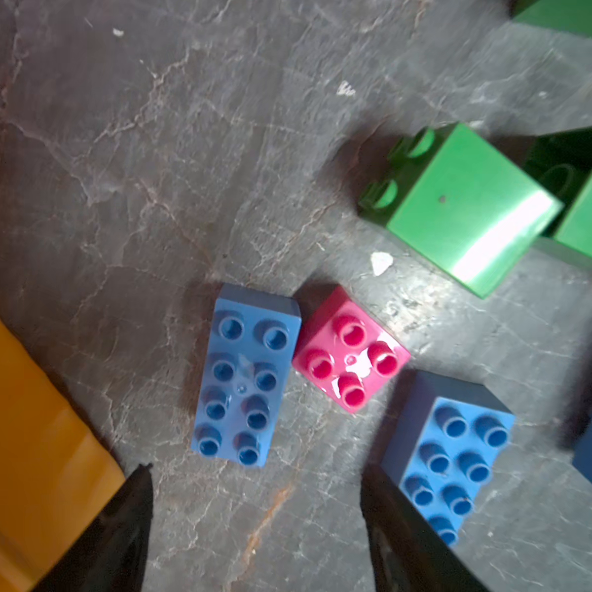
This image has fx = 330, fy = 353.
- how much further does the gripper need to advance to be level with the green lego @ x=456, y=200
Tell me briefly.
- Around 33 millimetres forward.
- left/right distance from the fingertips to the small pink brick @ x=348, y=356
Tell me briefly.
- 35 millimetres to the right.
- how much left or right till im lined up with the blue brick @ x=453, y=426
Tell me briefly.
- Approximately 77 millimetres to the right.
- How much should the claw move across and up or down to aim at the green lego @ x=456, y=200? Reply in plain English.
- 58 millimetres to the right and 67 millimetres up to line up with the green lego @ x=456, y=200.
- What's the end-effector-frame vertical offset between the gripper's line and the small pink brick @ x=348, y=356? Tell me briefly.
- Approximately 13 millimetres up.
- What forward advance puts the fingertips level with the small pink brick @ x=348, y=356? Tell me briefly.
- Looks like 39 millimetres.
